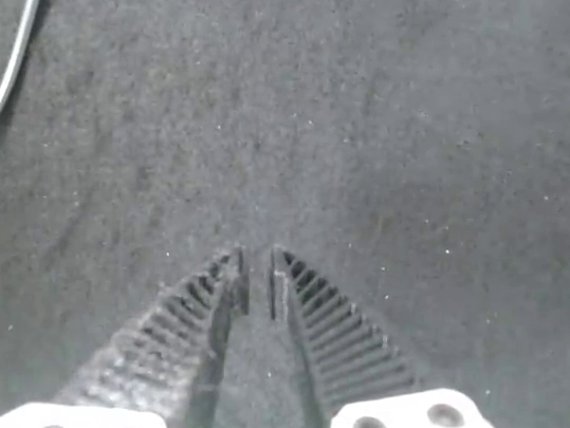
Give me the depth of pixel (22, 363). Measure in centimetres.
17.8
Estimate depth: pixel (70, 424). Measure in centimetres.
7.5
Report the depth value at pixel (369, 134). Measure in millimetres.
160
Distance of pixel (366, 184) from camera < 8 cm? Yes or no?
No
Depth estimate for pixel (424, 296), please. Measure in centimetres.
15.9
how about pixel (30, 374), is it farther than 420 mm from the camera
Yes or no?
No
